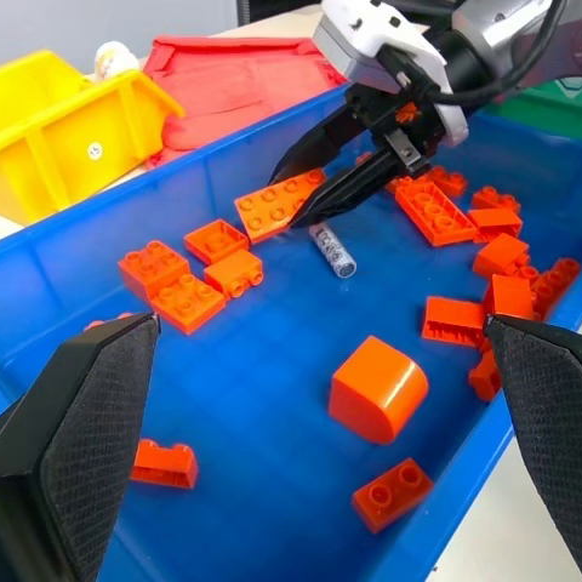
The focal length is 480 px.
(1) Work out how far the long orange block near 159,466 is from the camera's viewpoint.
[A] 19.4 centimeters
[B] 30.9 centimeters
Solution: A
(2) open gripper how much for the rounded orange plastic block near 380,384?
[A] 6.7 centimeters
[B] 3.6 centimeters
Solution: B
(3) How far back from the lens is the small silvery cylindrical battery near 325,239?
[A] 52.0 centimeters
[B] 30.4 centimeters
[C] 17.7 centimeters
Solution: B
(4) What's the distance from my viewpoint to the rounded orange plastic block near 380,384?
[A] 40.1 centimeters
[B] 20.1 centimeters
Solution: B
